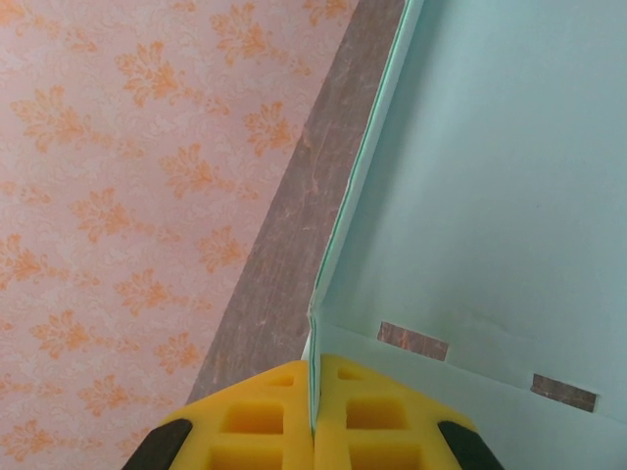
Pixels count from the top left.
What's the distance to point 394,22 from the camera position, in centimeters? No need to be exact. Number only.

32

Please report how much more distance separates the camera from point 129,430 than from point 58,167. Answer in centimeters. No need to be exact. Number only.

13

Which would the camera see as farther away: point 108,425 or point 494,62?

point 108,425

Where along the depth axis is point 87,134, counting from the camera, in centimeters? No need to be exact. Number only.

35

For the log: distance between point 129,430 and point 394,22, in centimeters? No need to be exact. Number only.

54

